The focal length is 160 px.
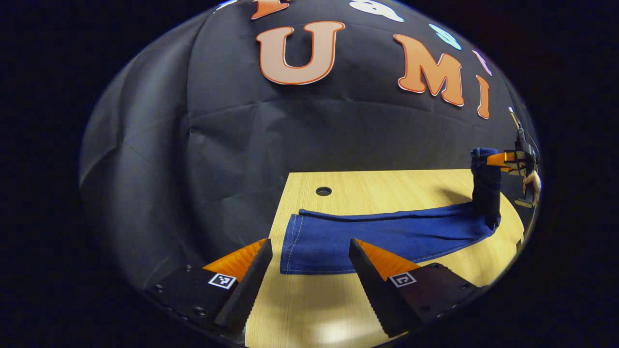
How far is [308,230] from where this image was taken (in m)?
0.340

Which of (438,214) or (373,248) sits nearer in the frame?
(373,248)

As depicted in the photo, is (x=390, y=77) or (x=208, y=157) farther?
(x=208, y=157)

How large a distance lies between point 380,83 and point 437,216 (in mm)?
473

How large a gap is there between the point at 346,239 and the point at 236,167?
0.470 m

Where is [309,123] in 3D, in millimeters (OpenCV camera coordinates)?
(5, -196, 483)

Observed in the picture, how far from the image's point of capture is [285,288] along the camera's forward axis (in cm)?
20.6

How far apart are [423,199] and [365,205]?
0.213 m

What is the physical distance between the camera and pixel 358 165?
565 mm

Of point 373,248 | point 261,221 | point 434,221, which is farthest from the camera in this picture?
point 261,221

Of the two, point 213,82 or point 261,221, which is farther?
point 261,221

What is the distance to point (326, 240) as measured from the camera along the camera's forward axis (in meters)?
0.309

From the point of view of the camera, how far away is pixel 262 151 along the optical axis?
0.552 metres

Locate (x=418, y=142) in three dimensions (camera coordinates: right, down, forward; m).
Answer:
(0.420, -0.145, 0.468)

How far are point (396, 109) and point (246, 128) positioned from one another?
1.670 ft

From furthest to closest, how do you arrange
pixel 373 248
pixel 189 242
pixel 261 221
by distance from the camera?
1. pixel 261 221
2. pixel 189 242
3. pixel 373 248

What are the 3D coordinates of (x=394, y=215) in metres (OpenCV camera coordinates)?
(0.226, 0.117, 0.347)

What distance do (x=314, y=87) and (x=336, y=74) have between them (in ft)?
0.270

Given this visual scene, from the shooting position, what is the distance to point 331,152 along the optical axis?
1.789 feet

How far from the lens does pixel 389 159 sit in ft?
1.749

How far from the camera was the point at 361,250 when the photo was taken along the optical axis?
11.6cm

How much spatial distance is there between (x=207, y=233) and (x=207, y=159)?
0.344 metres

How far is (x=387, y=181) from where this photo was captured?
510mm
